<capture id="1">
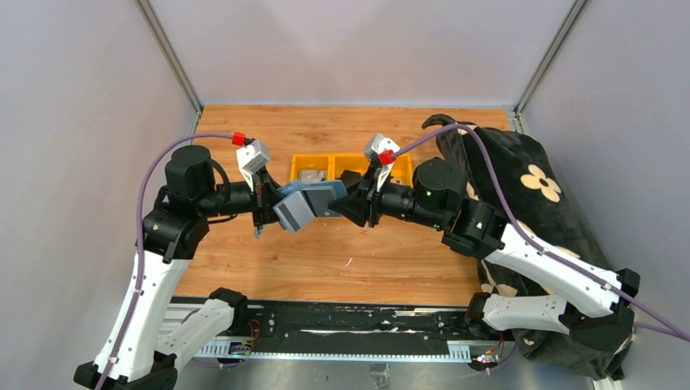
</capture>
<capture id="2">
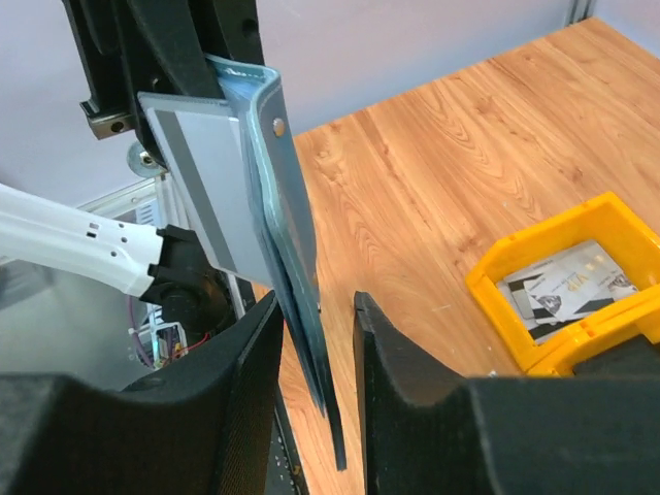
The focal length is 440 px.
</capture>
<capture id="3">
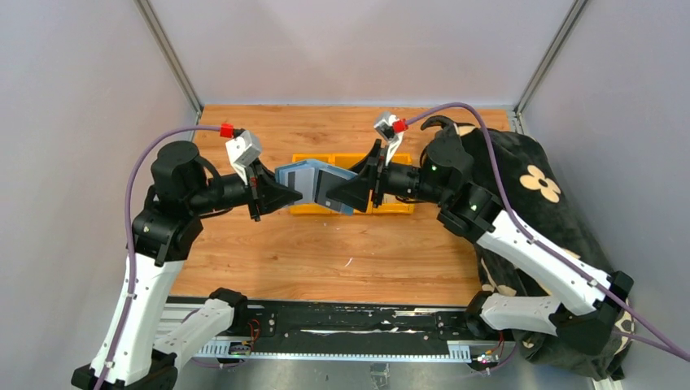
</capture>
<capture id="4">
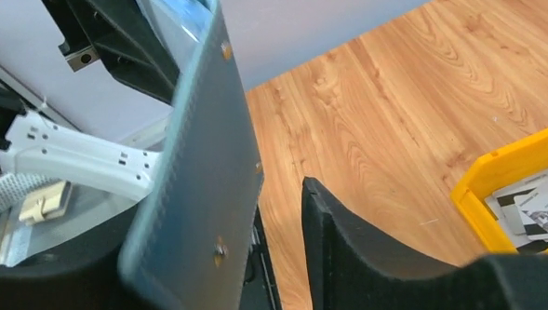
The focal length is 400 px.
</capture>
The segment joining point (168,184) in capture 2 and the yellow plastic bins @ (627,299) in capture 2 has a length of 66.4 cm.
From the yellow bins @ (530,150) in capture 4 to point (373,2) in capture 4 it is 42.2 cm.
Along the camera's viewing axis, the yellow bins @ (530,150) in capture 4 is 43.9 cm out.
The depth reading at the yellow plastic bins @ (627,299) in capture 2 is 40.9 cm.
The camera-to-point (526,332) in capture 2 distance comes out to 44.5 cm.
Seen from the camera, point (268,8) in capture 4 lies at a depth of 70.4 cm.
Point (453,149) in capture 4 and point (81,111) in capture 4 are 66.9 cm apart.
